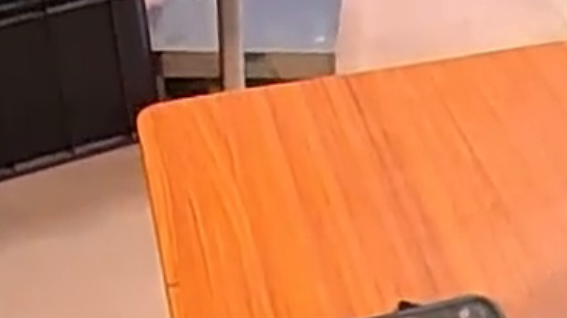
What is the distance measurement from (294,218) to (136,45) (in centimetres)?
113.9

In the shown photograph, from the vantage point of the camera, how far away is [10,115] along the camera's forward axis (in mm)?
1755

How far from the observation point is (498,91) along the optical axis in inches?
30.35

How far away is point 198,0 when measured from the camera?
6.936 feet

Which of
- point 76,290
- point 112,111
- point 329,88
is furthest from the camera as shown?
point 112,111

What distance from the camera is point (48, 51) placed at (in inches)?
67.51

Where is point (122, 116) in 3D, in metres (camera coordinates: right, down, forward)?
(-0.265, -0.070, 1.816)

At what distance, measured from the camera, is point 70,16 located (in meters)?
1.676

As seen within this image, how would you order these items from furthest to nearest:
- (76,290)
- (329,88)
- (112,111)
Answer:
(112,111) > (76,290) > (329,88)

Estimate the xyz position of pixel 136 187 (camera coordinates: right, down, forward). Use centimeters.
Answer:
(-22.2, 4.3, 166.3)

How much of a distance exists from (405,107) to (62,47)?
3.475ft

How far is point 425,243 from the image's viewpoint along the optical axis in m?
0.652

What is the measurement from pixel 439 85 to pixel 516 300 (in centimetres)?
21.9

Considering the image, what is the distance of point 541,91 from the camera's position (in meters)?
0.763

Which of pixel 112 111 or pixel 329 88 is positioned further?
pixel 112 111

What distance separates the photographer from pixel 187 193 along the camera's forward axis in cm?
70.2

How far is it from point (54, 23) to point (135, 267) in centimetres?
41.2

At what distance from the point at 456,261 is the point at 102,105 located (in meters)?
1.231

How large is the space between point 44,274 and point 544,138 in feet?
3.303

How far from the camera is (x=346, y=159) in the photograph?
696 mm

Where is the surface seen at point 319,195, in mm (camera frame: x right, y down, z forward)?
(22, 23, 682)
